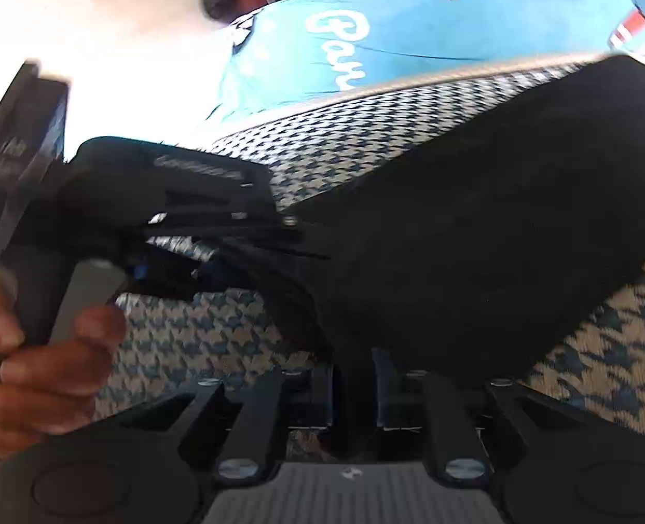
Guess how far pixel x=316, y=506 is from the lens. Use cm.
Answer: Approx. 4.8cm
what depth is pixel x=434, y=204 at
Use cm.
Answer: Approx. 23.7cm
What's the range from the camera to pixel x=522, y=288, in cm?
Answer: Approx. 16.4cm
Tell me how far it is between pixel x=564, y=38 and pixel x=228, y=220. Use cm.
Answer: Approx. 51.7cm
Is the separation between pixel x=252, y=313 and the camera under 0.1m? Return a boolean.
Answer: False
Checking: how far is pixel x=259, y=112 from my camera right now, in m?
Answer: Approx. 0.580m
